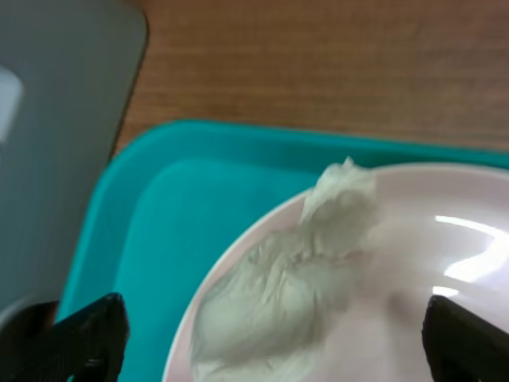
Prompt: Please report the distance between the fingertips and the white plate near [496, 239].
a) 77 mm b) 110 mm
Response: a

